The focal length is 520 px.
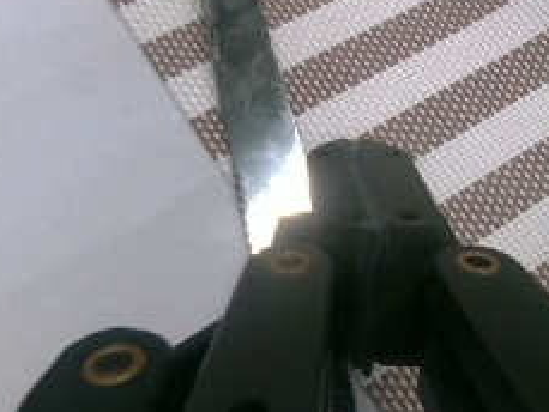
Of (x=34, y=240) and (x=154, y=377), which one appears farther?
(x=34, y=240)

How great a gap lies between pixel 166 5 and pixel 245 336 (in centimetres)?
9.4

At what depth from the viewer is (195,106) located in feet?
0.394

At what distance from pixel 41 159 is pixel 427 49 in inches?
3.61

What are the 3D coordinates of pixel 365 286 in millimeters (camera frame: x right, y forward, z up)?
(15, 83, -13)

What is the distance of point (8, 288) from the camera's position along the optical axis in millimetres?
107

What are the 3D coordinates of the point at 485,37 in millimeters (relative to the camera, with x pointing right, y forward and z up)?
(52, 127, 42)

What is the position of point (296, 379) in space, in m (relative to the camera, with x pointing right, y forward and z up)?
(0.002, 0.056, -0.019)

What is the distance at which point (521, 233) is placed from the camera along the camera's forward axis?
0.110 m

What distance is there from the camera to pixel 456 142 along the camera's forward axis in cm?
11.7

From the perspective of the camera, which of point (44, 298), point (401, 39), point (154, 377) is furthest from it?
point (401, 39)

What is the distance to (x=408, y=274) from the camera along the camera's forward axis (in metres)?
0.082

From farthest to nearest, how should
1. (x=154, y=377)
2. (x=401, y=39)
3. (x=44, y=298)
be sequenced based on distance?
(x=401, y=39) → (x=44, y=298) → (x=154, y=377)

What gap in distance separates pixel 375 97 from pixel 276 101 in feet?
0.075

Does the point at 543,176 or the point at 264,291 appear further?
the point at 543,176

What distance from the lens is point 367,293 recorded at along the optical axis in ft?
0.274

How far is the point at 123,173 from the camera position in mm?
115

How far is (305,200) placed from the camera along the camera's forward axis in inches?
4.08

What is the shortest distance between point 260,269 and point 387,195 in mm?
26

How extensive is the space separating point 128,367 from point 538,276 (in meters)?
0.086

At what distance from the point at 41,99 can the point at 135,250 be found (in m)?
0.042

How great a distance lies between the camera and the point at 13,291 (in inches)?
4.21

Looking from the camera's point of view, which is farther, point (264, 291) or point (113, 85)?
point (113, 85)
